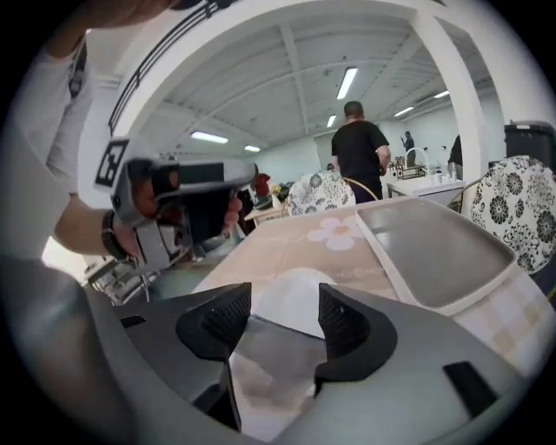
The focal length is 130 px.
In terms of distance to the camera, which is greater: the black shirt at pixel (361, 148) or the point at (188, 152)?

point at (188, 152)

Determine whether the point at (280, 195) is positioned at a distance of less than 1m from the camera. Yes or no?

No.

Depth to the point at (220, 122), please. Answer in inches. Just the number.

95

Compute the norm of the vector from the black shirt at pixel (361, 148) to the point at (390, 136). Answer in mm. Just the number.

6125

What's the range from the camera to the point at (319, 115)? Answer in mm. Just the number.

3490

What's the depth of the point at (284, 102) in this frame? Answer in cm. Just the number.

249

